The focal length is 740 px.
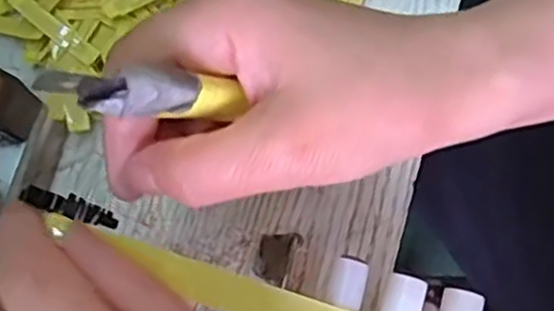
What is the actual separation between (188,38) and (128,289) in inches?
2.82

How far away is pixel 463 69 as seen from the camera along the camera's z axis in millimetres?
207

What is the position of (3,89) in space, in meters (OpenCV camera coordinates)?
(-0.101, -0.024, 0.271)

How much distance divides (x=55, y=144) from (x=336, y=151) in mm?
177

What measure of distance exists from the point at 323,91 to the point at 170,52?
0.147 feet

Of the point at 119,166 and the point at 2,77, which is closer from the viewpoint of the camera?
the point at 119,166

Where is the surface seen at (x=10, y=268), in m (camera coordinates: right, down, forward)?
(-0.071, 0.030, 0.196)

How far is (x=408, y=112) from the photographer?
0.663 feet

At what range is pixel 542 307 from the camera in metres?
0.520

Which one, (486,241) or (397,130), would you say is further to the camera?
(486,241)

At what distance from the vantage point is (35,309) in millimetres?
188

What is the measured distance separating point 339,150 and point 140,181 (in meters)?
0.063

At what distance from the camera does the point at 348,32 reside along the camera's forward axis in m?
0.206

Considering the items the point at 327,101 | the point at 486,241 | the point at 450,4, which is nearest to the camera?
the point at 327,101

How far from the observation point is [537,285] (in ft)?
1.710

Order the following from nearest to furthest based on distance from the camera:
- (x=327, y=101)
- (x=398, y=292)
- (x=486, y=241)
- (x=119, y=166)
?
(x=327, y=101)
(x=119, y=166)
(x=398, y=292)
(x=486, y=241)

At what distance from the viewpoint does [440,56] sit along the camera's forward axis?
20.7cm

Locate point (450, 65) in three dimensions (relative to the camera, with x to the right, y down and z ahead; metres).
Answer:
(0.048, -0.025, 0.206)

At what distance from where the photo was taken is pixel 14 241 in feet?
0.670

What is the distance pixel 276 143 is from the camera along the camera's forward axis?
0.651 ft

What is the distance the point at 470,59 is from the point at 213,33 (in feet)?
0.239

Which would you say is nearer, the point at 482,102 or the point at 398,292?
the point at 482,102
